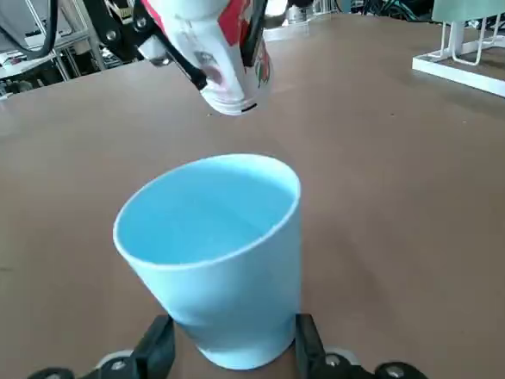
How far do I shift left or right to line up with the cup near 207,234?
Close to 1.7 cm left.
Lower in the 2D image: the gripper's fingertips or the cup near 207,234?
The gripper's fingertips are lower in the 2D image.
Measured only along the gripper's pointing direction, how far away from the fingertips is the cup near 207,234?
2.3 cm along the approach axis.
